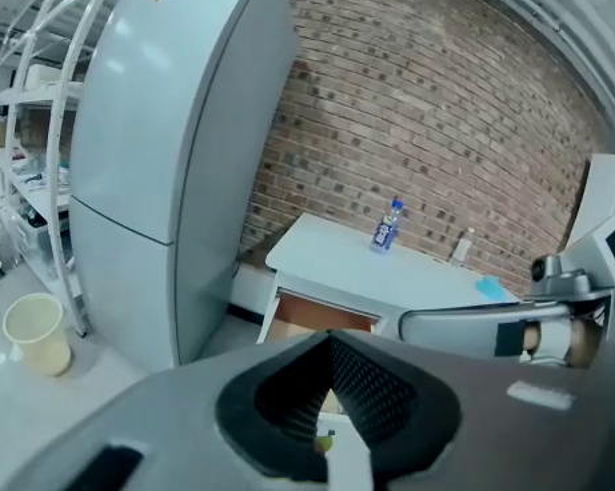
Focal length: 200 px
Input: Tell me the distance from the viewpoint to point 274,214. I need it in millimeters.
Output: 1012
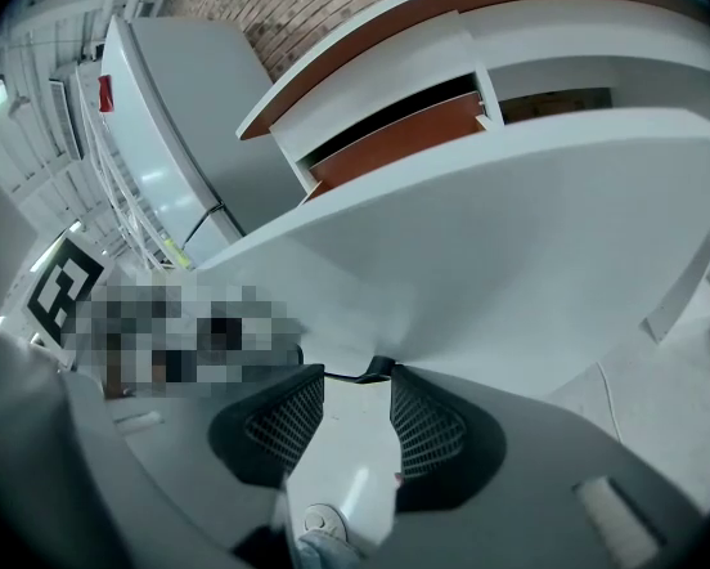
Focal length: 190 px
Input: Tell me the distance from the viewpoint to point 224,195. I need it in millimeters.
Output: 446
